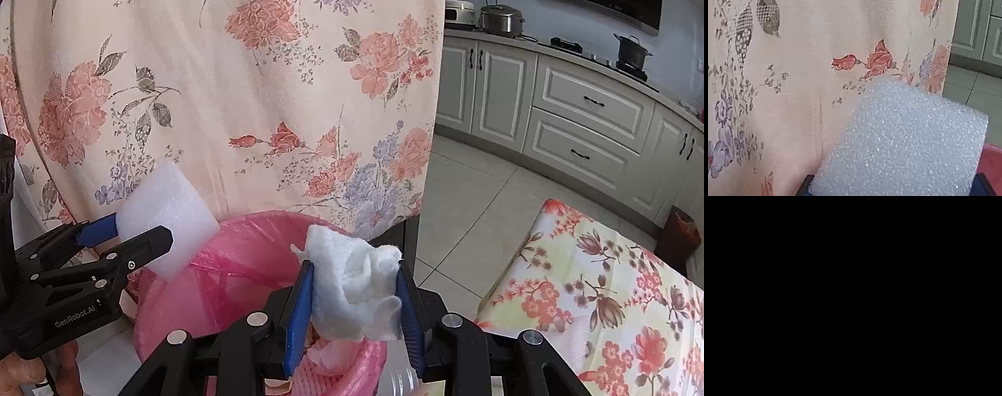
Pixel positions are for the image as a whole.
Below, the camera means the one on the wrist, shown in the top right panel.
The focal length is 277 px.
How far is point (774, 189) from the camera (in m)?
0.202
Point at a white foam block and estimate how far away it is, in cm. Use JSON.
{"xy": [904, 170], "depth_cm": 11.1}
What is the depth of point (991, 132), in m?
1.344
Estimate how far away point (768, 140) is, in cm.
19.2
